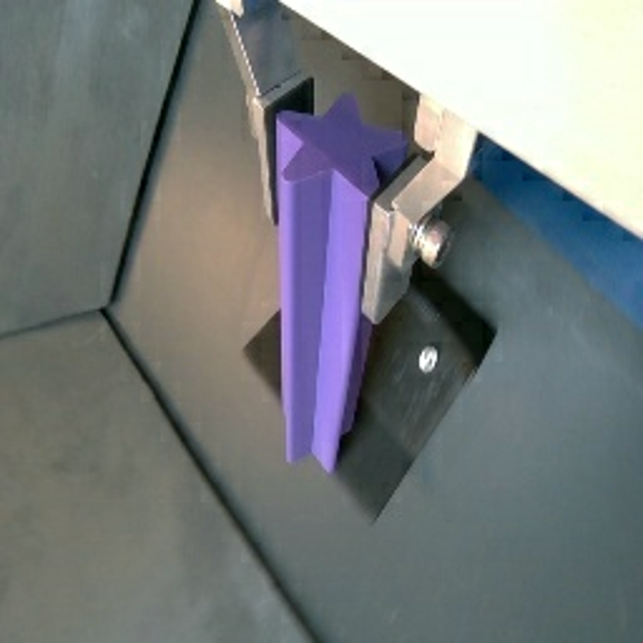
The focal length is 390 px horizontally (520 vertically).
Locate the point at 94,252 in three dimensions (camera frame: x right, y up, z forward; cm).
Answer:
(-20.9, 4.9, 37.0)

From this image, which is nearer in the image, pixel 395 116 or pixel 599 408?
pixel 599 408

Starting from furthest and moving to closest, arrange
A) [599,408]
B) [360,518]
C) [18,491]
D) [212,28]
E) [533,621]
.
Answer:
1. [18,491]
2. [212,28]
3. [360,518]
4. [533,621]
5. [599,408]

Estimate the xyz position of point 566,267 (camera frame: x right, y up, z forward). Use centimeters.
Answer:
(13.0, 2.1, 20.1)

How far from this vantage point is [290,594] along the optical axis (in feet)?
1.050

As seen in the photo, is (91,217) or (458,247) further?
(91,217)

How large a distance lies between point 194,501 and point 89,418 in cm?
12.2

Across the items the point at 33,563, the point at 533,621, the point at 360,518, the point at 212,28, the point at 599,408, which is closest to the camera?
the point at 599,408

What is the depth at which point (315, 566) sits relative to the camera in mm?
304

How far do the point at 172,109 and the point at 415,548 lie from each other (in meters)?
0.320

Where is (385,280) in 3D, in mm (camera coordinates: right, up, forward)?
(22, 10, 122)

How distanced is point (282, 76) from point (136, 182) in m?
0.265

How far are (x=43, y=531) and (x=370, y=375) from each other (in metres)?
0.298

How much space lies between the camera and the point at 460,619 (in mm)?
248

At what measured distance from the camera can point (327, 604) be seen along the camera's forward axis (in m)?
0.301

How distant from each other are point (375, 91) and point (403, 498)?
197 mm

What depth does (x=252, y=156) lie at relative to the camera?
0.964ft

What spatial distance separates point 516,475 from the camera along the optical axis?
22.3 cm

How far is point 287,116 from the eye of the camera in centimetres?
12.9

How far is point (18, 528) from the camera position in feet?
1.091

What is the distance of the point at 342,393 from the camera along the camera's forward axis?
17.0 cm

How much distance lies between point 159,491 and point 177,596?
0.219 ft

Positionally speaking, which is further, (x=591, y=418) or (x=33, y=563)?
(x=33, y=563)
